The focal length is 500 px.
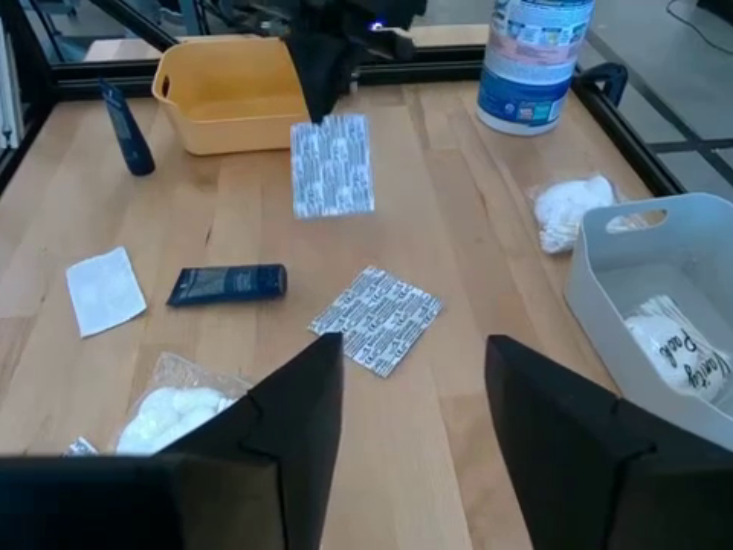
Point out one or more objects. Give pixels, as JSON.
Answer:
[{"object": "clear printed blister pack", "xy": [330, 165]}]

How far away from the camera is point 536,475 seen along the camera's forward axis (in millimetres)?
81

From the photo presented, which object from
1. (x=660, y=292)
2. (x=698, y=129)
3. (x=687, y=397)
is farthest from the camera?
(x=698, y=129)

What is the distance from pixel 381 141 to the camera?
0.61 meters

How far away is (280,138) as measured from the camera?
0.57 metres

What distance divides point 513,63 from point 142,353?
0.48m

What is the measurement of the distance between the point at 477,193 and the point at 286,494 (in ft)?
1.68

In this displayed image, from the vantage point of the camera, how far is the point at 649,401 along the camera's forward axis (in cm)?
34.4

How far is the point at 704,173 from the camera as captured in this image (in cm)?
198.6

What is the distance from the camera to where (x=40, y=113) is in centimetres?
64.3

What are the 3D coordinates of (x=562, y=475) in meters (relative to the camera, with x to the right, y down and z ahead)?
(0.029, 0.030, 0.073)

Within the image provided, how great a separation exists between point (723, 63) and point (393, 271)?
10.249ft

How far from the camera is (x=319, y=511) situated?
84mm

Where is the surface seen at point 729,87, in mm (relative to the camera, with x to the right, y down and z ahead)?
(1844, -951, 2466)

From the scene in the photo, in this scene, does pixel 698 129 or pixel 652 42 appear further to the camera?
pixel 652 42

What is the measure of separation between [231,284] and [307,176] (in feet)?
0.40

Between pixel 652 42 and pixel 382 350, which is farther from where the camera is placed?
pixel 652 42

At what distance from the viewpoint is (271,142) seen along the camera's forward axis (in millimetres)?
576
